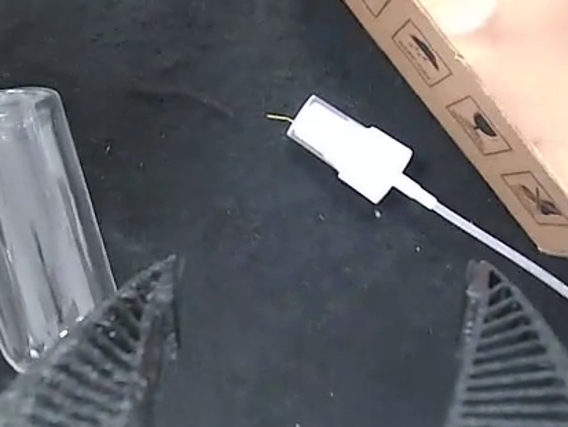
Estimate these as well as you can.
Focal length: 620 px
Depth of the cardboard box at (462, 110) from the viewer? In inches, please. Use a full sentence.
The camera is separated from the cardboard box at (462, 110) by 8.6 inches.
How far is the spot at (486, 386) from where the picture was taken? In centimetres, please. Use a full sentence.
The camera is separated from the spot at (486, 386) by 9.4 centimetres.
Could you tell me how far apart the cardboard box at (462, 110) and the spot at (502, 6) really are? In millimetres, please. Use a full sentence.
The cardboard box at (462, 110) and the spot at (502, 6) are 55 millimetres apart.
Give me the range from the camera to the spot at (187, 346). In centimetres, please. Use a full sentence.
The depth of the spot at (187, 346) is 23.4 centimetres.
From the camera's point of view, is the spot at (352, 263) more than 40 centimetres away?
No.
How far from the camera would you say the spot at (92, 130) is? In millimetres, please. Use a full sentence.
The distance between the lens and the spot at (92, 130) is 231 millimetres.
